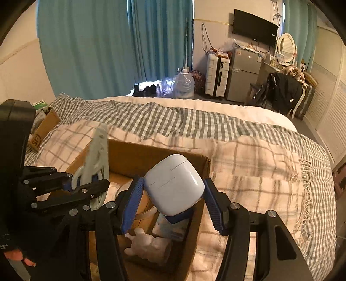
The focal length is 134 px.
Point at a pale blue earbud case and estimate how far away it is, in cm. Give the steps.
Position in the image: (175, 183)
Edges: (157, 163), (189, 208)
Size in pixels = √((189 − 157)² + (208 − 163)²) = 55 px
Physical size ≈ 4.8 cm
Depth = focal length × physical size / size in pixels = 134 × 4.8 / 55 = 11.7 cm
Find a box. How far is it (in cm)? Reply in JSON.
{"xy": [130, 155], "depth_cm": 22.7}
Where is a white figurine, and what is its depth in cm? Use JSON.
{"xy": [147, 244], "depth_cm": 15.0}
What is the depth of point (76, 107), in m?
0.493
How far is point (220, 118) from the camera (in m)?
0.397
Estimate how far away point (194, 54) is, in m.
1.685
